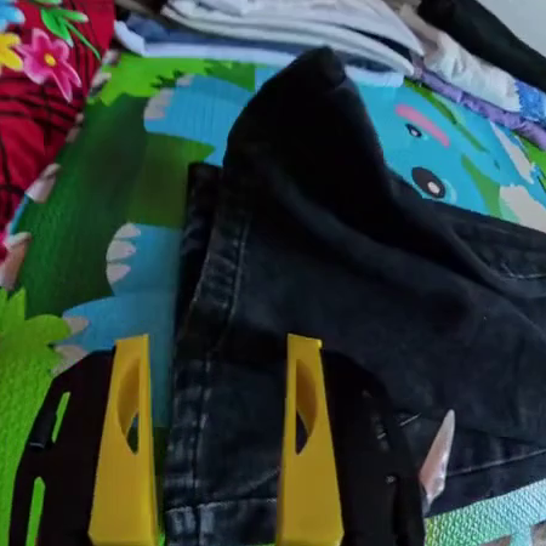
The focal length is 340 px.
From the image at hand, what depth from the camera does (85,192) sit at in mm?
299

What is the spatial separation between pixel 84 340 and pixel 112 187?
0.524 ft

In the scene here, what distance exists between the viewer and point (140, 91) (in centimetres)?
41.0

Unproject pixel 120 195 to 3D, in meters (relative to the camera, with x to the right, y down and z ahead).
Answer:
(-0.144, -0.079, 0.307)

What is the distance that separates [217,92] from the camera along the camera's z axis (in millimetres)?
445

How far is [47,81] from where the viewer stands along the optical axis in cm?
26.8

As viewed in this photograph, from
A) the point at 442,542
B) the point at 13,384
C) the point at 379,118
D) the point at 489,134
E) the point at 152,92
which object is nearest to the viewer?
the point at 13,384

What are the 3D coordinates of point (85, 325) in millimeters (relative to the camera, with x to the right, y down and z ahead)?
(-144, 37, 234)

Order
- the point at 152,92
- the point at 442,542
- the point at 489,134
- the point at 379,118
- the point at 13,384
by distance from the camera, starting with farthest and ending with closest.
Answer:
the point at 489,134, the point at 379,118, the point at 152,92, the point at 442,542, the point at 13,384

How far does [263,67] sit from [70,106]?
12.84 inches

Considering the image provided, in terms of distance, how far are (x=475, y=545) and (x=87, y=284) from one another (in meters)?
0.449

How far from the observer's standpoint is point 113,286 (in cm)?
25.7

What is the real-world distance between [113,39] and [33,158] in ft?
1.123

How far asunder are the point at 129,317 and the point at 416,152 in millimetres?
475

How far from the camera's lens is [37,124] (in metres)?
0.252

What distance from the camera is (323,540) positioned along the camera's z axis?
0.055 m

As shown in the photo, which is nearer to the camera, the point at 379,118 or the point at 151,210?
the point at 151,210

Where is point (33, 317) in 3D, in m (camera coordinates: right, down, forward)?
(-0.186, 0.029, 0.223)

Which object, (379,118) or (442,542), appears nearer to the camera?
(442,542)

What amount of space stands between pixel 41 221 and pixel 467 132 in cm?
72.9

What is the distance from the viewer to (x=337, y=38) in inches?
18.77

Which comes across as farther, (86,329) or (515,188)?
(515,188)

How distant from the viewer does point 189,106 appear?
41.3 cm
